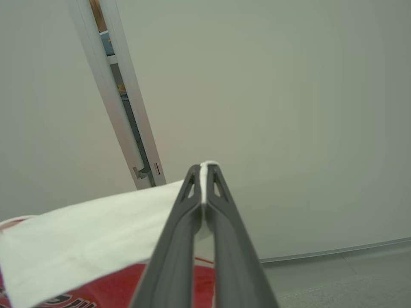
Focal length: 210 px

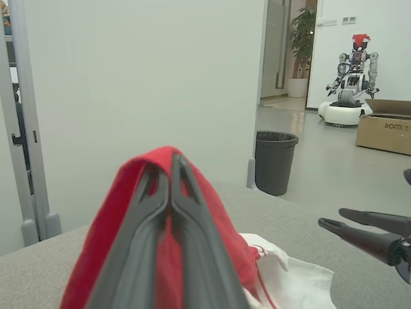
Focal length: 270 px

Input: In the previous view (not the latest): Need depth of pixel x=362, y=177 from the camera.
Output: I'd say 626mm.
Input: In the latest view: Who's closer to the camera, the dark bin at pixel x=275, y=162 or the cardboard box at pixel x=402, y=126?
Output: The dark bin is nearer the lens.
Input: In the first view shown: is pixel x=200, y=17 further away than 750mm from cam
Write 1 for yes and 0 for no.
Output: 0
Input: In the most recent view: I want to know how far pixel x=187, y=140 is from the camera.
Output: 1133mm from the camera.
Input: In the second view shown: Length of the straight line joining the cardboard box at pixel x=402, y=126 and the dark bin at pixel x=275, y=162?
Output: My estimate is 1603mm.
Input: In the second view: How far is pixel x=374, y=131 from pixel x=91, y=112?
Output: I'd say 2600mm.
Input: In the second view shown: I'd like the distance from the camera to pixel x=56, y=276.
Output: It's 365mm away.
